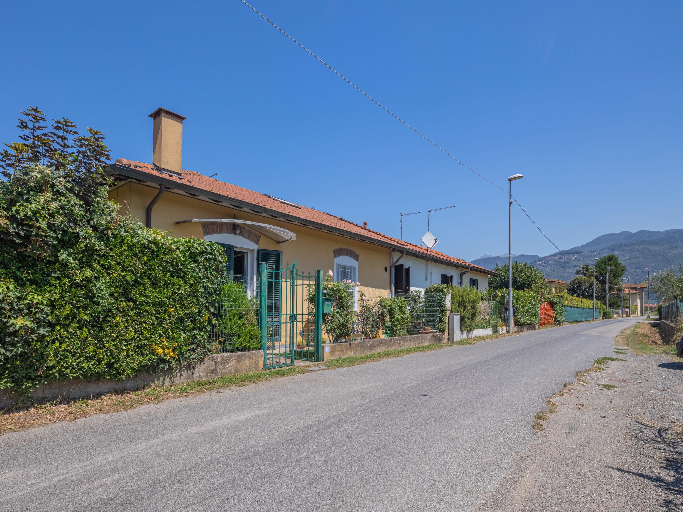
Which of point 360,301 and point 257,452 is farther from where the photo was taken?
point 360,301

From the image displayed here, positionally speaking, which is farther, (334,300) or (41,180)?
(334,300)

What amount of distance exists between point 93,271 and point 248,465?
3691 mm

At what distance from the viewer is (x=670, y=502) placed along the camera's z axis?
3.45m

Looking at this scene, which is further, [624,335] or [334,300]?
[624,335]

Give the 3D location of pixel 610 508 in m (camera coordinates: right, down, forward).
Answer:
(2.07, 1.94, 3.33)

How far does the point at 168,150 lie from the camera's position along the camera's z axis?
34.4 feet

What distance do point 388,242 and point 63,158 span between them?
477 inches

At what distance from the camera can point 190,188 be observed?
8609 millimetres

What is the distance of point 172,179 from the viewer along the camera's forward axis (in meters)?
8.41

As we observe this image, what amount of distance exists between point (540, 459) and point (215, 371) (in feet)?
18.0

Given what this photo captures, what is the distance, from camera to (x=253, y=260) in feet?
36.4

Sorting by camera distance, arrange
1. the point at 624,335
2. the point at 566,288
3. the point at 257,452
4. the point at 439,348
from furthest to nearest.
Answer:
the point at 566,288 > the point at 624,335 > the point at 439,348 > the point at 257,452

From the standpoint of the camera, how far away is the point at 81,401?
19.4 ft

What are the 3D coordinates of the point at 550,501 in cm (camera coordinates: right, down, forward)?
(164, 193, 342)

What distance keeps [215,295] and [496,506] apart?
5.66m

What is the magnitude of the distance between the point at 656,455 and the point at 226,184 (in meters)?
11.8

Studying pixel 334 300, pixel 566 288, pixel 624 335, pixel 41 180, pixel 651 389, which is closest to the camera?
pixel 41 180

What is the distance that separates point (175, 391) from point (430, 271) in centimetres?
1540

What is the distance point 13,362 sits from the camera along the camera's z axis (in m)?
5.20

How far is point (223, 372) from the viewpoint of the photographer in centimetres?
793

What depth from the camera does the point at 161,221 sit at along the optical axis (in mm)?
9062

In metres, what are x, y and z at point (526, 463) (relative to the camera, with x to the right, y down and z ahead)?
(1.79, 2.00, 4.19)
